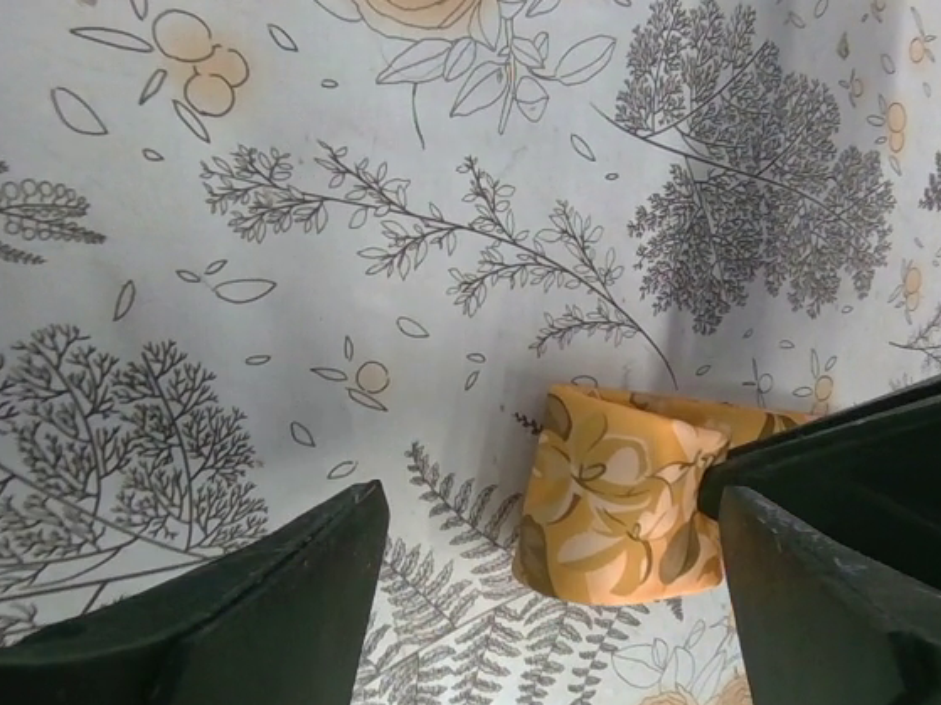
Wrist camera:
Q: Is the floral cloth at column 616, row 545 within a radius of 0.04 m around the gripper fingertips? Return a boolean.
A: true
